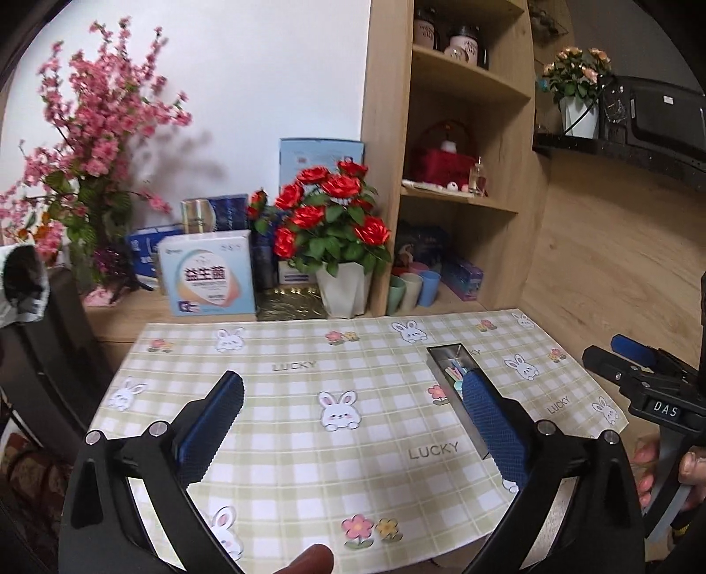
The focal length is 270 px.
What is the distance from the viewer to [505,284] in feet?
2.644

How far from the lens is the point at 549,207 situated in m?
0.680

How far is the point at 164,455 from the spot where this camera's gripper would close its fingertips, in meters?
0.094

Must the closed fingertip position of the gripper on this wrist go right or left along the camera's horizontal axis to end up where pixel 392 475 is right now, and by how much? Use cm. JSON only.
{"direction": "right", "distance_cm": 6.3}

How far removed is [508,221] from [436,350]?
1.644ft

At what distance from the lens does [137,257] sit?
0.774 metres

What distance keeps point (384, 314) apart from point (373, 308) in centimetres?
4.1

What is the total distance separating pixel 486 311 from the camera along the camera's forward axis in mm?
872

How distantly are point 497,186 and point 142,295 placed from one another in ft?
4.348

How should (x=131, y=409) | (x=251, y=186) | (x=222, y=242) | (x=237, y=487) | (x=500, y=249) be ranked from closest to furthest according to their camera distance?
1. (x=237, y=487)
2. (x=131, y=409)
3. (x=222, y=242)
4. (x=500, y=249)
5. (x=251, y=186)

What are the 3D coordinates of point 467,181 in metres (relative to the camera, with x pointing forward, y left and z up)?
(0.799, -0.391, 0.377)

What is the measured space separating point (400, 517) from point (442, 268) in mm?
930

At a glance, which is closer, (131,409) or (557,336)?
(131,409)

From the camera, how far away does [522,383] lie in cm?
52.2

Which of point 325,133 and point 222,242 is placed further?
point 325,133

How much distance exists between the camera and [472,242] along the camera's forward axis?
0.941m

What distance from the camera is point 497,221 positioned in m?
0.791

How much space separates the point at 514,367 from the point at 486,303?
13.56 inches

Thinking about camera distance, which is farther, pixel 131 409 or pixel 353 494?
pixel 131 409

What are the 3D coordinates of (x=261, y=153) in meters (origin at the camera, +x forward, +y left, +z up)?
(0.814, 0.308, 0.481)

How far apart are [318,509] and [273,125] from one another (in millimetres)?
1024

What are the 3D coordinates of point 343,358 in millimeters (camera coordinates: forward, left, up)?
(590, 17, -143)

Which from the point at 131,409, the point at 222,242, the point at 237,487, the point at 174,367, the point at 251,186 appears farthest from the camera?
the point at 251,186

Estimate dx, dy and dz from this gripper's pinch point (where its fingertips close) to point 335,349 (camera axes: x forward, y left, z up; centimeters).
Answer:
(48.9, 3.7, -9.4)

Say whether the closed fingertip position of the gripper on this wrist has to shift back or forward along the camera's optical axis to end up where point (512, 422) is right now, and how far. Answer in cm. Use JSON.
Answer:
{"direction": "back", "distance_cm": 5.9}

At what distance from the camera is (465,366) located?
22.28 inches

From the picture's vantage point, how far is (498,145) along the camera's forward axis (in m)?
0.715
